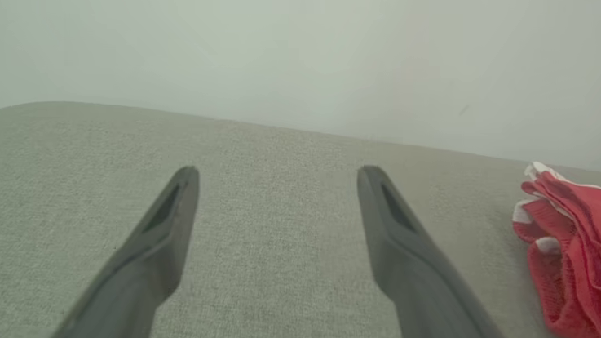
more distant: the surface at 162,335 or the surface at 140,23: The surface at 140,23.
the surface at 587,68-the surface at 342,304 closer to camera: The surface at 342,304.
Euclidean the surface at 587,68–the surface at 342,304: 22.9 inches.
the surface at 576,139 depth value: 25.4 inches.
